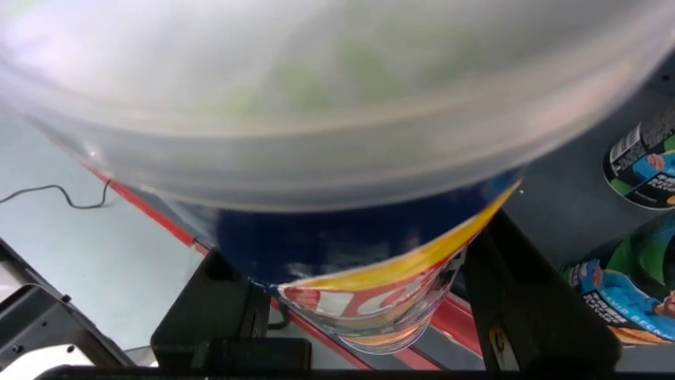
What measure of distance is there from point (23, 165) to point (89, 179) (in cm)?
32.3

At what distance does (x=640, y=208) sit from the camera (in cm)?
28.5

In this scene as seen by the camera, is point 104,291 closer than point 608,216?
No

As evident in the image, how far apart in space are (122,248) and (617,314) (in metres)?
1.45

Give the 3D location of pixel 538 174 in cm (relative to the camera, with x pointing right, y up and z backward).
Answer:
(18.0, 1.5, -30.4)

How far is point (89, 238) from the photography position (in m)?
1.31

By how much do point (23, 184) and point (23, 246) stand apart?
27.9cm

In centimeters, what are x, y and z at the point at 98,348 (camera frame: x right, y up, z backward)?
(-31.0, -20.6, -45.3)

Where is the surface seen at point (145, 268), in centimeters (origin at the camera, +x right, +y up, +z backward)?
(-68.4, -27.8, -124.2)

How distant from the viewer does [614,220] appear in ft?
0.92

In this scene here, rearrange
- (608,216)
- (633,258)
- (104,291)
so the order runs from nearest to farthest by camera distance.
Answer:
(633,258) < (608,216) < (104,291)

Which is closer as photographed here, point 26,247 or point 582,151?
point 582,151

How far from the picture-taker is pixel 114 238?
4.260 feet

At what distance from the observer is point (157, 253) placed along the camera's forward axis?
1256 millimetres

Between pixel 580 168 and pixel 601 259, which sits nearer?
pixel 601 259

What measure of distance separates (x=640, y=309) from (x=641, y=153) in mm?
136

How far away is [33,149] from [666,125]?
197.9 centimetres

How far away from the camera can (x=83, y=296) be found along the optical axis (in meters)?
1.23

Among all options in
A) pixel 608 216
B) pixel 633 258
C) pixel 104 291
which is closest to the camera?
pixel 633 258

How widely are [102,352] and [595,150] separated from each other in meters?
0.62

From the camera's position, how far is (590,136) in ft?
1.06

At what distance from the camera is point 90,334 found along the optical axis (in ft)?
1.49

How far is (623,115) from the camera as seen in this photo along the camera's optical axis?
1.097ft
